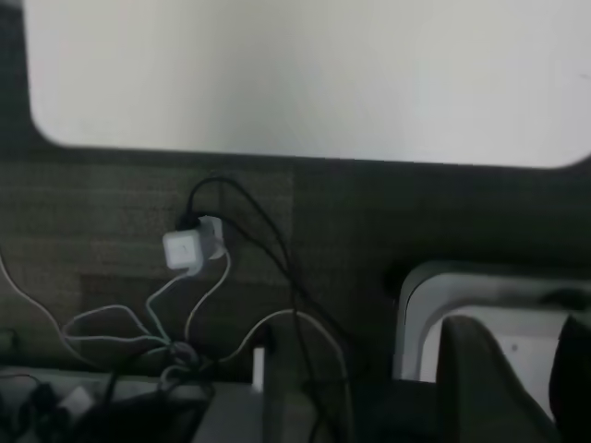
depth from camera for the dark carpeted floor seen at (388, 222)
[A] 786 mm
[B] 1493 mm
[A]
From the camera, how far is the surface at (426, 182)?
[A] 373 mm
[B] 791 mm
[B]
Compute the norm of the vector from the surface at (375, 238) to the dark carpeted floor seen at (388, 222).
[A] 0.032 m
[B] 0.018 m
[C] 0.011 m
[A]
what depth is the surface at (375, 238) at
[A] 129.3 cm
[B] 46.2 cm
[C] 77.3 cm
[C]
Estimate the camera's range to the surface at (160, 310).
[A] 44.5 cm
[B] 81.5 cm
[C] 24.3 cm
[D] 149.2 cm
[B]
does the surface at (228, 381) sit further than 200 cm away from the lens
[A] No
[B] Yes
[A]
